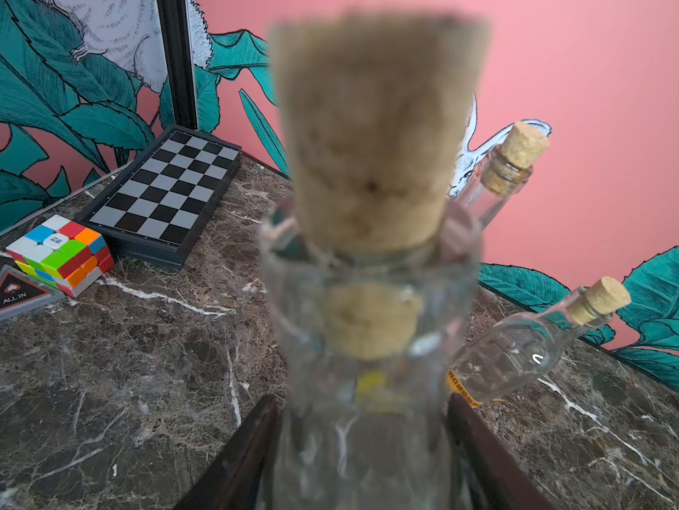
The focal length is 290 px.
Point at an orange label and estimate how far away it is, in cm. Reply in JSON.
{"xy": [454, 383], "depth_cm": 31.9}
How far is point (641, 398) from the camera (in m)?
0.531
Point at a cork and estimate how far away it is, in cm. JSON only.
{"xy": [607, 294], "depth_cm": 20.6}
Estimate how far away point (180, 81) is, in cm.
54.0
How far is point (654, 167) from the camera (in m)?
0.404
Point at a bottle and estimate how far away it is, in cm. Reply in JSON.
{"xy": [500, 362], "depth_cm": 27.0}
